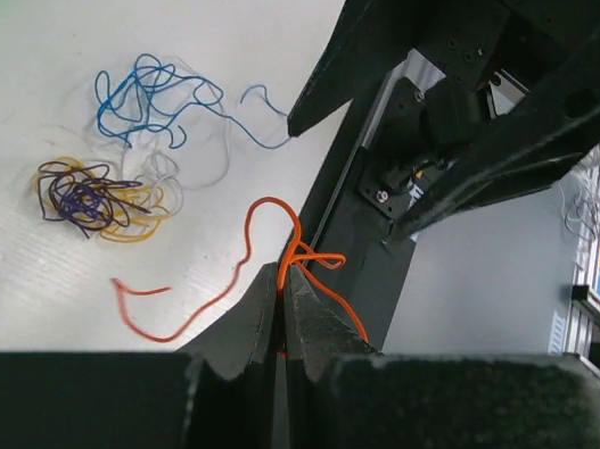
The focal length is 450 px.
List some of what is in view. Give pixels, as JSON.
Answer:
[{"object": "orange wire", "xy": [296, 232]}]

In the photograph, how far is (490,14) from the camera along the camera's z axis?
0.18m

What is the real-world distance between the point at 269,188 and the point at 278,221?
3.6 cm

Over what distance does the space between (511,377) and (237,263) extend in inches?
16.20

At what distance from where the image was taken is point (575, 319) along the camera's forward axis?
0.79 meters

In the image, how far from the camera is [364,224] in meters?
0.53

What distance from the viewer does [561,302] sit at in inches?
30.37

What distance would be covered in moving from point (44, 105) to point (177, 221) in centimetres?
14.5

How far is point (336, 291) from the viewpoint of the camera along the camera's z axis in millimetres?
495

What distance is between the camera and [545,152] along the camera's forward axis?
173mm

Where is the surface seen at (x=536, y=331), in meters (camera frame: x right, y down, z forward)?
(0.375, 0.169, 0.715)

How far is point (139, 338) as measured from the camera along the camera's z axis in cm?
37.3

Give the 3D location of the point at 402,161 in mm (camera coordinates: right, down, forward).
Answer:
(126, -77, 555)

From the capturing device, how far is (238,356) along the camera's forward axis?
7.5 centimetres

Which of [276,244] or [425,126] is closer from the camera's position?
[276,244]

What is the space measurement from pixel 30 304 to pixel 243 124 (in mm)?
257

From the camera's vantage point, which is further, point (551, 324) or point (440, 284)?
point (551, 324)

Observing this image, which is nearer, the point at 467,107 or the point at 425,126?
the point at 467,107
